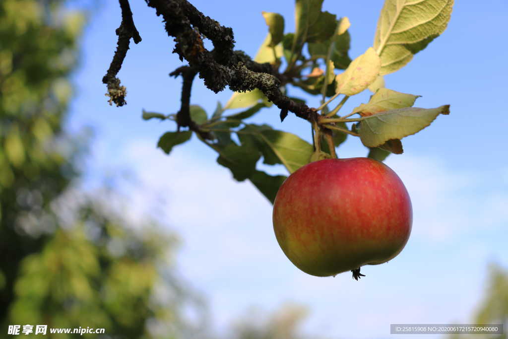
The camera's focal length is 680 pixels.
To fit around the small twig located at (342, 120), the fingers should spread 0.2 cm.
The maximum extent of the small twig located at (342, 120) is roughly 2.8 cm.
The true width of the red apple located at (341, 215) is 7.4 cm.
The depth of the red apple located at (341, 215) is 35.3 cm.
